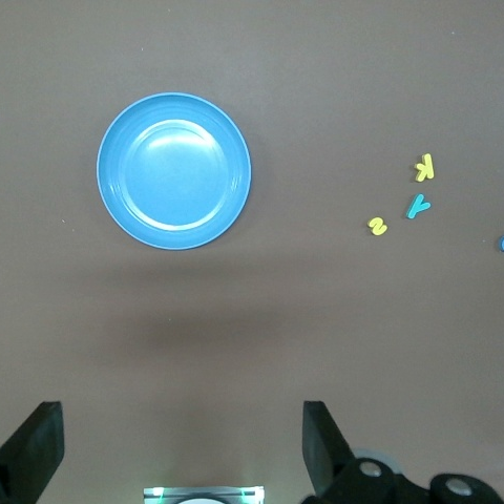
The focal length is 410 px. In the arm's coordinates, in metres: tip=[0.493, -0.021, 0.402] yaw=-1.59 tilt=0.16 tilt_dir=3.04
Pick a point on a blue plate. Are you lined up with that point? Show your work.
Blue plate: pixel (173, 171)
Spot straight below the gripper: (205, 230)
Error right in the picture ≈ -0.040 m
Error up in the picture ≈ 0.077 m
Picture right, in the arm's axes = (cos(yaw), sin(yaw)) = (cos(-1.59), sin(-1.59)) = (-0.019, -1.000)
Picture up, in the arm's axes = (-sin(yaw), cos(yaw)) = (1.000, -0.019)
Move = error right × picture right + error up × picture up = -0.040 × (-0.019, -1.000) + 0.077 × (1.000, -0.019) = (0.078, 0.039) m
Target = tip + move = (0.493, -0.021) + (0.078, 0.039) = (0.571, 0.018) m
Length of the move = √(0.078² + 0.039²) = 0.087 m
Lined up (within 0.02 m)? 0.087 ≥ 0.02, so no
